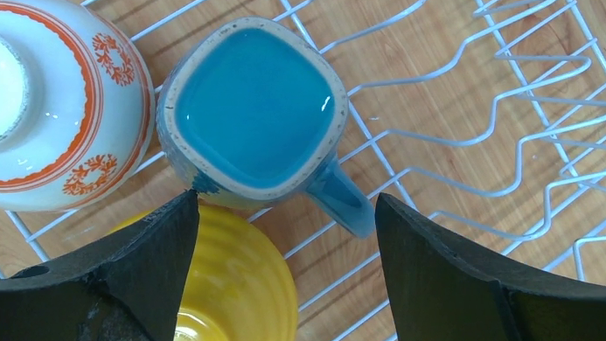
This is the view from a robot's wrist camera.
(1) Tell me the sideways distance I'd have to cover to line up with the yellow plate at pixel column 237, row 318. Answer in a sentence.
Solution: With respect to the gripper tips, the lateral displacement of the yellow plate is 2.3 cm to the left.
